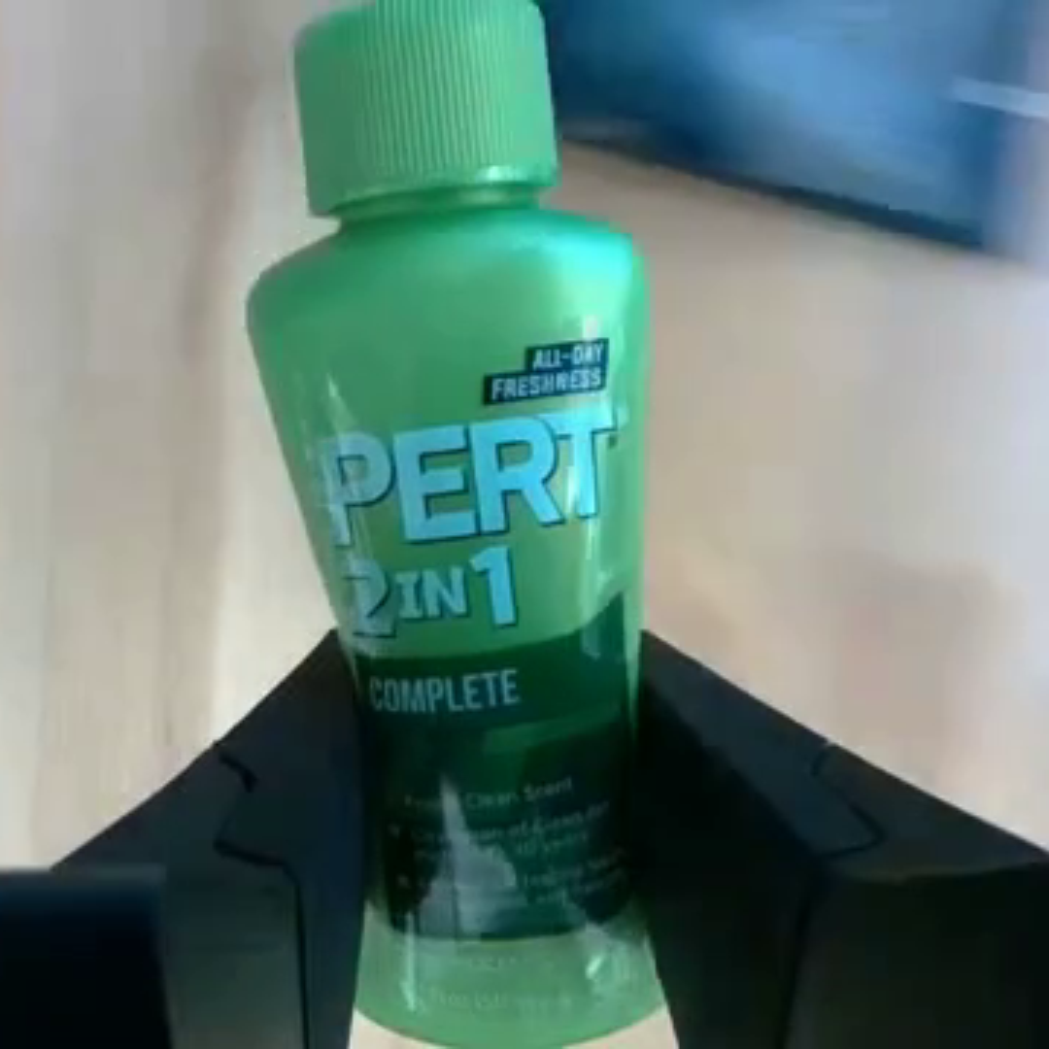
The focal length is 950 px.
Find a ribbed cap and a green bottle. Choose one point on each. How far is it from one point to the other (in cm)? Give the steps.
Ribbed cap: at (418, 71), depth ≈ 7.5 cm
Green bottle: at (444, 324), depth ≈ 7.5 cm
Offset across the image ≈ 2.1 cm
Depth offset = 7.5 - 7.5 = 0.0 cm
Total distance = √(offset across the image² + depth offset²) = √(2.1² + 0.0²) = 2.1 cm
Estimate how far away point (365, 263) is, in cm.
7.7
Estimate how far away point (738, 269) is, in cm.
14.5
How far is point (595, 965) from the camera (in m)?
0.086
